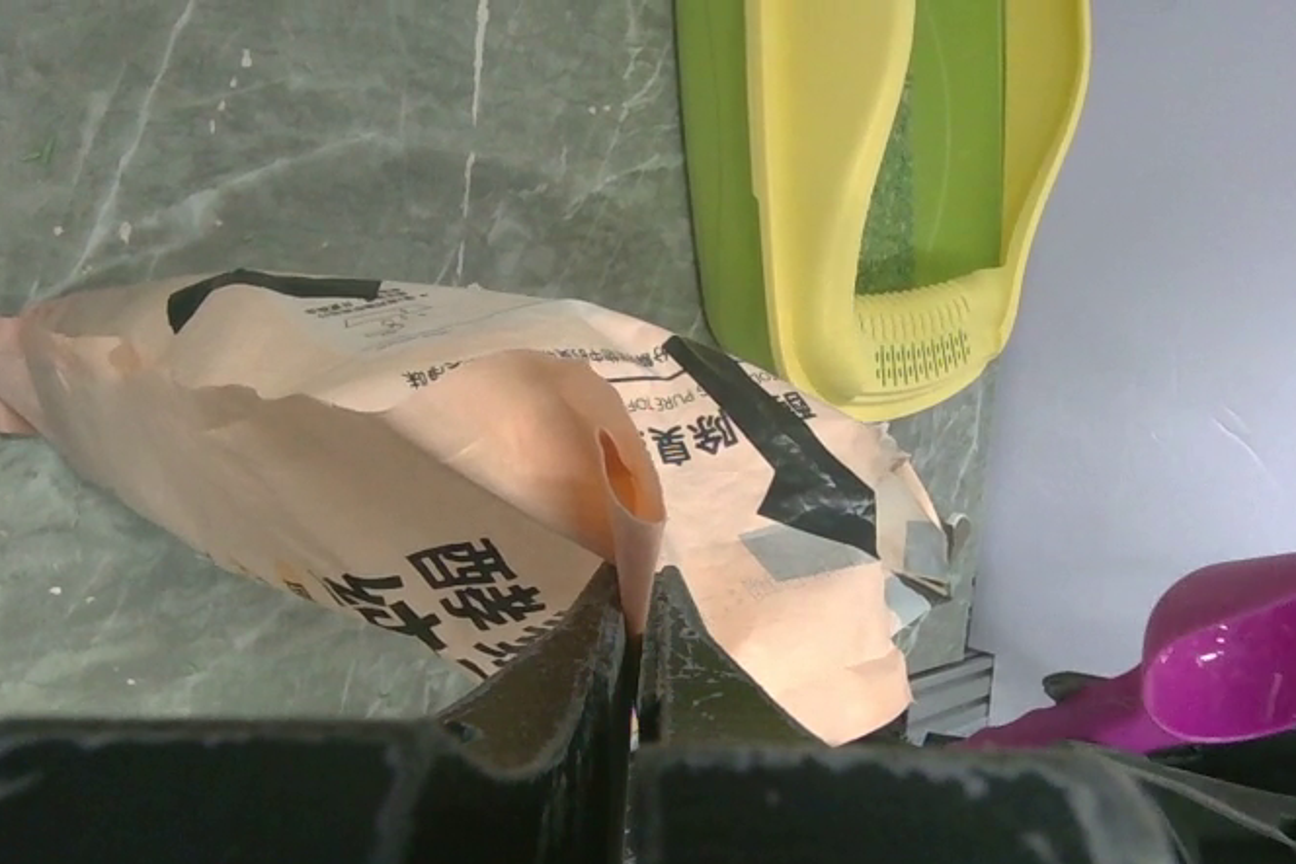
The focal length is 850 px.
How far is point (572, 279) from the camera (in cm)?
44.5
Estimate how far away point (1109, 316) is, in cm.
81.6
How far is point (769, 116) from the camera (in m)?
0.416
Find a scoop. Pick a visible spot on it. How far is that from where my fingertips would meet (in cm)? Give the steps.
Where the fingertips would meet: pixel (646, 572), depth ≈ 14.9 cm
Scoop: pixel (1295, 638), depth ≈ 25.4 cm
Forward = object depth - fingertip depth = 25.4 - 14.9 = 10.5 cm
Right of the fingertips ≈ 19.3 cm
Down from the fingertips ≈ 3.3 cm
Straight-line distance = sqrt(forward^2 + right^2 + down^2) = sqrt(10.5^2 + 19.3^2 + 3.3^2) = 22.2 cm
